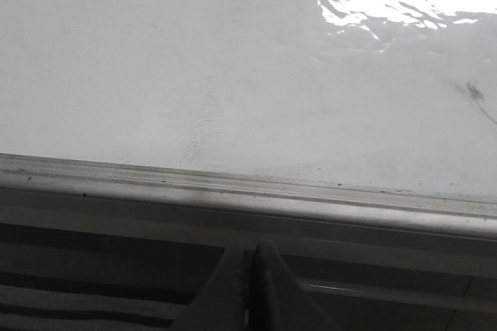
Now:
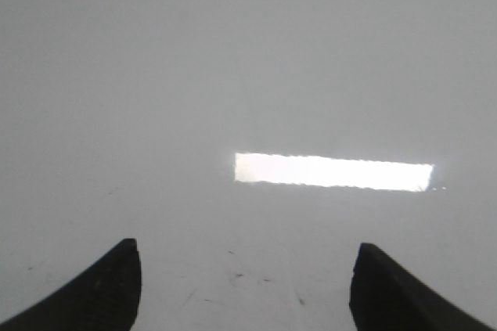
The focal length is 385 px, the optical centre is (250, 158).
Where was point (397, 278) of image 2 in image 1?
on the gripper
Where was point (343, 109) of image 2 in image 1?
out of view
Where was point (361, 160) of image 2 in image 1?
out of view
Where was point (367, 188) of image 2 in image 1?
out of view
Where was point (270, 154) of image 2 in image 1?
out of view
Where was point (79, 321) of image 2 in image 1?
on the gripper
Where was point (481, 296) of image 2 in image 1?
out of view
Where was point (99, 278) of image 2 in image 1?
on the gripper
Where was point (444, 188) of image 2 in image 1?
out of view
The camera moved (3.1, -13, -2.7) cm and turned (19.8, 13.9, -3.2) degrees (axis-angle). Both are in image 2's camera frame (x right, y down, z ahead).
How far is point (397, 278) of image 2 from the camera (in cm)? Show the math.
In image 1: it moves with the camera, so can't triangulate
Depth: about 9.3 cm
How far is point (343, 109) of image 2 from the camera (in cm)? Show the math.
In image 1: out of view, so can't triangulate
Depth: about 36.7 cm
